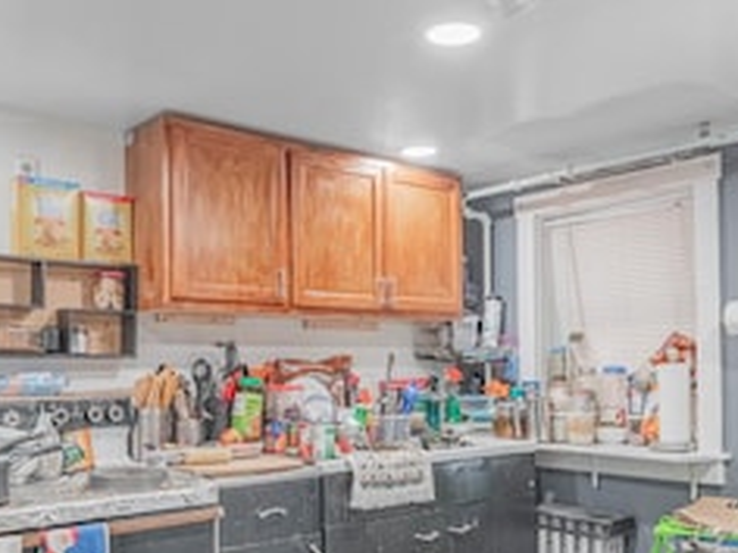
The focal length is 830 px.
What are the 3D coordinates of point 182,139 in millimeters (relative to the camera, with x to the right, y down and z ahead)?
(-698, -497, 3168)

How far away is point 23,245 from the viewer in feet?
9.98

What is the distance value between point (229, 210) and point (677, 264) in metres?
1.91

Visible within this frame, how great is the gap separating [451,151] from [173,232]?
135 centimetres

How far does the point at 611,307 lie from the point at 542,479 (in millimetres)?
867

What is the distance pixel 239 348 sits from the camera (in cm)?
357

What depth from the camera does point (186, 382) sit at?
327cm

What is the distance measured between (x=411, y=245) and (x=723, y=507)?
68.0 inches

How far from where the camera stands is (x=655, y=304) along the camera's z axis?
365 centimetres

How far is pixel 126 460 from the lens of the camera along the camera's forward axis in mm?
3029

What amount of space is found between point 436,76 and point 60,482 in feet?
5.88

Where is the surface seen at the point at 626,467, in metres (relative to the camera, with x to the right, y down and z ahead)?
(1.10, 0.83, 3.49)

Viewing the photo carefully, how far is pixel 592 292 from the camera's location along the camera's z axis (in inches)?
154

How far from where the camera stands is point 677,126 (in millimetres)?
3446

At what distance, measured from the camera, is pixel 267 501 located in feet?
8.76

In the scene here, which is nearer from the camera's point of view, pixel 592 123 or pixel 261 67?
pixel 261 67

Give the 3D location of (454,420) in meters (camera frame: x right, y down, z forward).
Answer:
(0.40, 0.68, 3.79)

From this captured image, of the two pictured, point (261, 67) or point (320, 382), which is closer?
point (261, 67)

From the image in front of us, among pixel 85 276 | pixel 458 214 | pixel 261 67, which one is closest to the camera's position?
pixel 261 67

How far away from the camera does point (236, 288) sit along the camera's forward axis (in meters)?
3.22

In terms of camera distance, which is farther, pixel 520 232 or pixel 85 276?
pixel 520 232

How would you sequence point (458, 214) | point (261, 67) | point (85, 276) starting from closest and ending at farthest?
point (261, 67) → point (85, 276) → point (458, 214)

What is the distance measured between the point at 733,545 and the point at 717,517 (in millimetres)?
209
